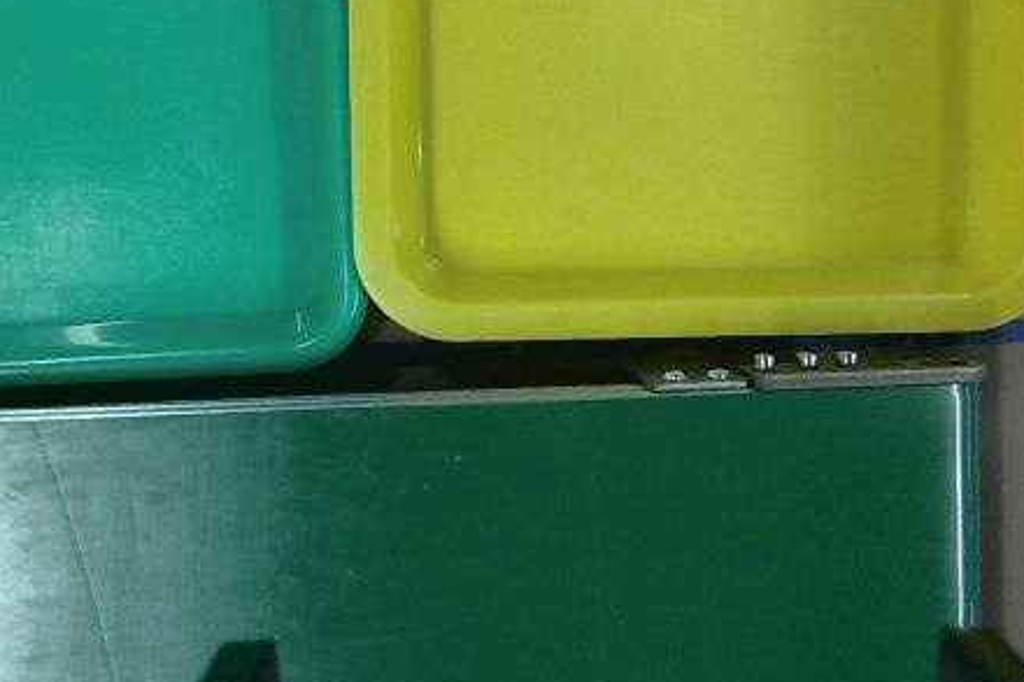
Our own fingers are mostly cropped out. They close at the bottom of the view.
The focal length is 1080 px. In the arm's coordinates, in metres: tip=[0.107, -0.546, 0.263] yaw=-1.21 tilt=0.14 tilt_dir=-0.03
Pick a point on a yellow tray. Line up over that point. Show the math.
Yellow tray: at (704, 15)
Going straight down, the gripper lands at: (528, 457)
Offset right in the image ≈ 0.075 m
Offset up in the image ≈ 0.161 m
Image right, in the arm's axes = (cos(yaw), sin(yaw)) = (cos(-1.21), sin(-1.21)) = (0.353, -0.936)
Image up, in the arm's axes = (-sin(yaw), cos(yaw)) = (0.936, 0.353)
Move = offset right * image right + offset up * image up = 0.075 * (0.353, -0.936) + 0.161 * (0.936, 0.353) = (0.177, -0.013) m
New position = tip + move = (0.107, -0.546) + (0.177, -0.013) = (0.284, -0.559) m
Length of the move = sqrt(0.177^2 + (-0.013)^2) = 0.177 m
Lined up to begin with (within 0.02 m)? 0.177 >= 0.02, so no
